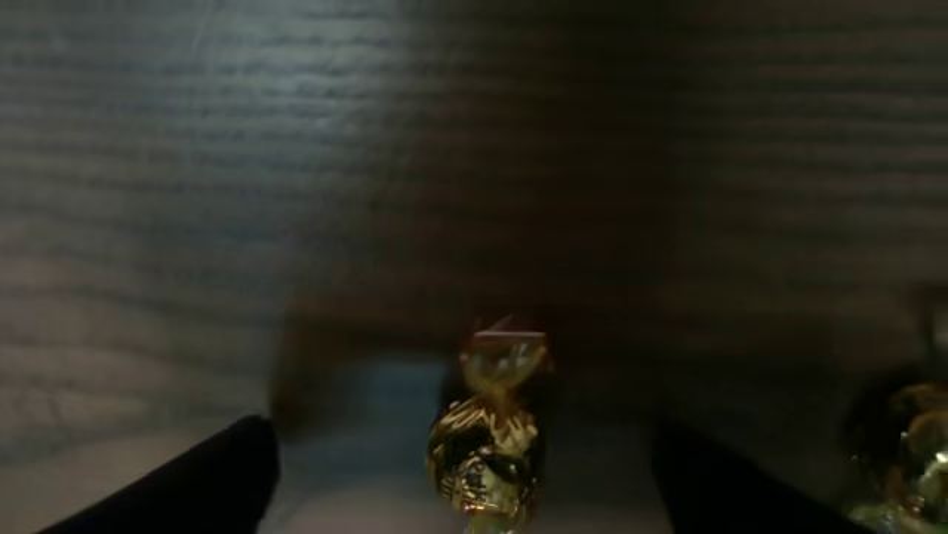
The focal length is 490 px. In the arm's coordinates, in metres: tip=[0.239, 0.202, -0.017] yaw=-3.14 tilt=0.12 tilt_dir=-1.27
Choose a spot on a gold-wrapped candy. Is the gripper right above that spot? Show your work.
Gold-wrapped candy: pixel (485, 444)
Spot straight below the gripper: (472, 420)
Gap right in the picture ≈ 0.003 m
Gap up in the picture ≈ 0.000 m
Picture right, in the arm's axes = (cos(yaw), sin(yaw)) = (cos(-3.14), sin(-3.14)) = (-1.000, -0.002)
Picture up, in the arm's axes = (-sin(yaw), cos(yaw)) = (0.002, -1.000)
Move = gap right × picture right + gap up × picture up = 0.003 × (-1.000, -0.002) + 0.000 × (0.002, -1.000) = (-0.003, 0.000) m
Goal = tip + move = (0.239, 0.202) + (-0.003, 0.000) = (0.236, 0.202) m
Distance to move = √((-0.003)² + 0.000²) = 0.003 m
Lined up (within 0.02 m)? 0.003 < 0.02, so yes
